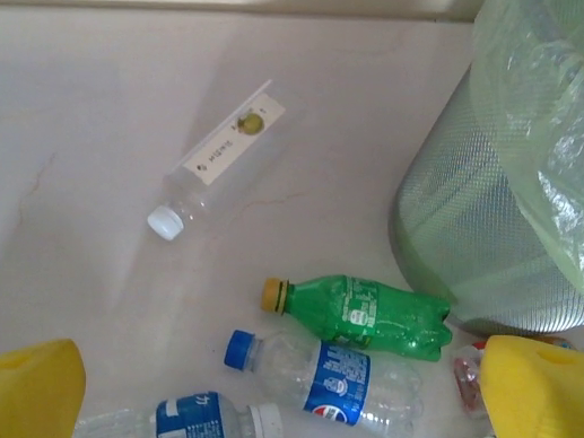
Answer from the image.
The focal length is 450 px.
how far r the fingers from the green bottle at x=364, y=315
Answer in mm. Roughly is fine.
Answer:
285 mm
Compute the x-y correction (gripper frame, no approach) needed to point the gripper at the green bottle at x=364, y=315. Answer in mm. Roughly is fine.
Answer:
right 71 mm; down 173 mm
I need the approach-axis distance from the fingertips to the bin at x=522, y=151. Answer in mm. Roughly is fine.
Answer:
157 mm
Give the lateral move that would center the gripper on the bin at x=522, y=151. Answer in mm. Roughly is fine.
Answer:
right 131 mm
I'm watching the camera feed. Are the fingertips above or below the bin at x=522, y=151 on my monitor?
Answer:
below
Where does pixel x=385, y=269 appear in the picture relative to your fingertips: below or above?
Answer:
above
